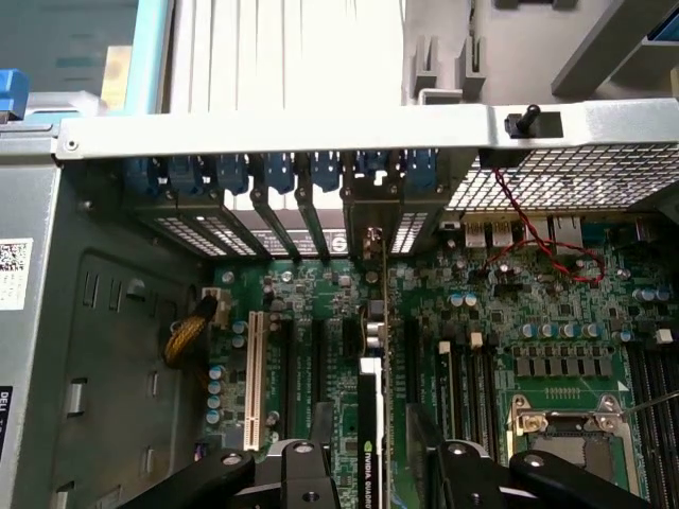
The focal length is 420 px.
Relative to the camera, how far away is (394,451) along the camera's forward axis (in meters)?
0.262

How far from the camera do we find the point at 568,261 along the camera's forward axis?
280 millimetres

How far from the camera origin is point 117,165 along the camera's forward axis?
185 millimetres

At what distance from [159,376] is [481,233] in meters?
0.214

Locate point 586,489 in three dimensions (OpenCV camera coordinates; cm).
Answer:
(4.9, 4.5, 8.1)

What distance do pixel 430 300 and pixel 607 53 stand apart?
0.205 m

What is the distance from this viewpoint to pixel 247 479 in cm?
8.9

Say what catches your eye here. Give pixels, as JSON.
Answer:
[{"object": "gpu", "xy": [370, 425]}]

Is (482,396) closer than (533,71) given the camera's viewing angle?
Yes

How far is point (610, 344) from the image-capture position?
0.271m

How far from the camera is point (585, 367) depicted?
0.262 meters

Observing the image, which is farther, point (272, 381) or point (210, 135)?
point (272, 381)

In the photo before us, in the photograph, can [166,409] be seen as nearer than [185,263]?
Yes

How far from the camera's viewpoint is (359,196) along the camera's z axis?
18.5 centimetres

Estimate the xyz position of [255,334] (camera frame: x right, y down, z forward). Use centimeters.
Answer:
(-5.4, 4.9, 27.2)

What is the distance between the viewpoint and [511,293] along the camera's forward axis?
280 mm

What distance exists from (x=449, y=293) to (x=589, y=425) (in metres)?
0.118

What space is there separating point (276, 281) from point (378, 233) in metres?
0.099
